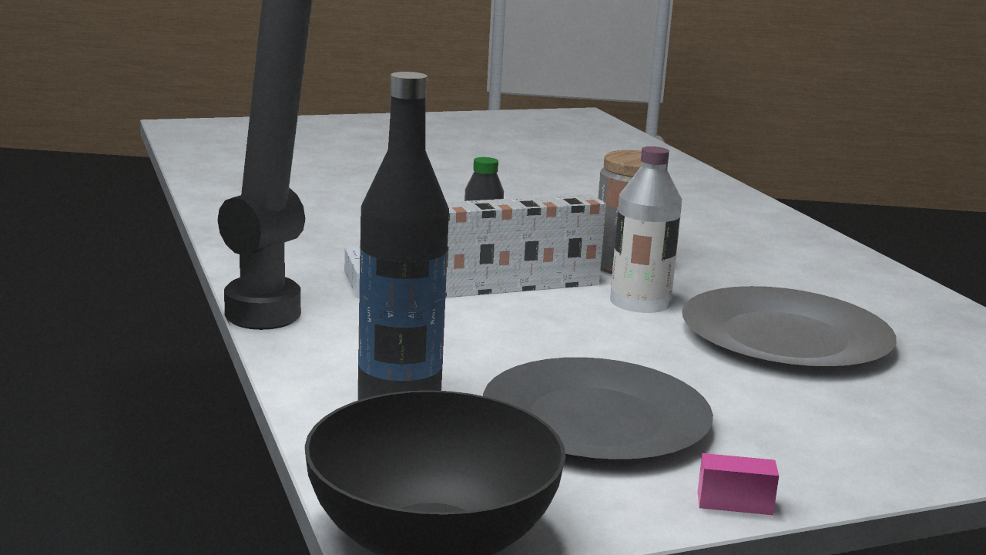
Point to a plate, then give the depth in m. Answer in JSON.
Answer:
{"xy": [789, 326], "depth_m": 1.339}

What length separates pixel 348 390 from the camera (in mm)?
1138

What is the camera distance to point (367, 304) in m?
1.059

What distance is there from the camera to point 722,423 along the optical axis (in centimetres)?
111.4

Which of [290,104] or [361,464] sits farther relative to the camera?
[290,104]

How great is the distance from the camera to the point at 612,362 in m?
1.193

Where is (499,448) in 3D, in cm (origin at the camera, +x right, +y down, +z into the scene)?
(0.5, 13.4, 96.3)

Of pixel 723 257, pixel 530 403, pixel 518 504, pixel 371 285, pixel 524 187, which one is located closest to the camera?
pixel 518 504

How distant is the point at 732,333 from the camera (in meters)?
1.311

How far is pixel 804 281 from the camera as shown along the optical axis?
1.492 m

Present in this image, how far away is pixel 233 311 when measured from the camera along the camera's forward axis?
126.0cm

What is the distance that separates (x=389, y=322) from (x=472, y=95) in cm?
313.7

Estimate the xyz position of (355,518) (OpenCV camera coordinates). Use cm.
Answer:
(-9.2, 16.1, 82.0)

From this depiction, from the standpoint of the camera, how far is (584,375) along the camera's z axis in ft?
3.850

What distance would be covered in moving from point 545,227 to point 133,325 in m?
1.721

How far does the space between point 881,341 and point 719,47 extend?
9.440 ft

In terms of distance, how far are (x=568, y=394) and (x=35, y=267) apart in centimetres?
238.9
